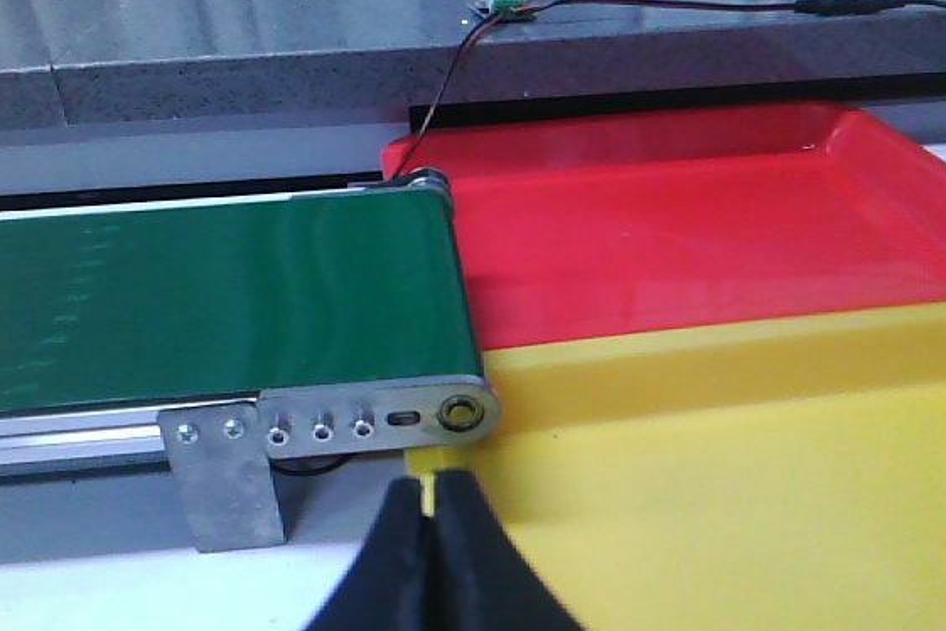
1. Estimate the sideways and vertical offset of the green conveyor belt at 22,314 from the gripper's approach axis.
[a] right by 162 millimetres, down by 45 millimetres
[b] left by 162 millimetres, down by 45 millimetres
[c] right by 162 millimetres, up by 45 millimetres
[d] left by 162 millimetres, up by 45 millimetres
b
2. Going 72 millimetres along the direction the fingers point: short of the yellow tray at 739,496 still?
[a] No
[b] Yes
b
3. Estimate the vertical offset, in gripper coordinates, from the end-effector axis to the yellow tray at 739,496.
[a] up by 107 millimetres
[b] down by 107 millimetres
b
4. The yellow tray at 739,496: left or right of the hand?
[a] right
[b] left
a
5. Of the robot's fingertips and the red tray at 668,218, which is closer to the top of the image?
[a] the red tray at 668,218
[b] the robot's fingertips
a
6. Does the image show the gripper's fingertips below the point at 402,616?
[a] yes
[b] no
b
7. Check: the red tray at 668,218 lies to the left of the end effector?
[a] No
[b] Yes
a
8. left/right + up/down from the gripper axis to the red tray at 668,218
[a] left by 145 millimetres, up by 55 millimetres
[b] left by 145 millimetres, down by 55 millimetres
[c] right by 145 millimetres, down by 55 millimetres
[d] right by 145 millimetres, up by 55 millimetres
c
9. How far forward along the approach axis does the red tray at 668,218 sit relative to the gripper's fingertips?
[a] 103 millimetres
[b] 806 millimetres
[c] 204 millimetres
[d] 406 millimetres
d
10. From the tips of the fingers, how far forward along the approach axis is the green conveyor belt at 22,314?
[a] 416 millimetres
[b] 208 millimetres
b
